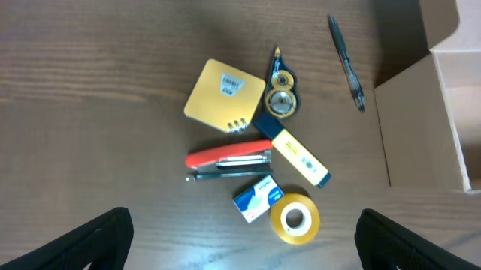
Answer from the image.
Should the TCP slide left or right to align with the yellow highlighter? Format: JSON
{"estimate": "right"}
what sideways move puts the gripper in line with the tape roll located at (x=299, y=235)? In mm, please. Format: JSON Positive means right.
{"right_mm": 65}
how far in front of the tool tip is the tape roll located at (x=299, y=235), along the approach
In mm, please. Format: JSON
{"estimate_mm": 128}
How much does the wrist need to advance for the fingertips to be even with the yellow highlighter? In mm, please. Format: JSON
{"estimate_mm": 188}
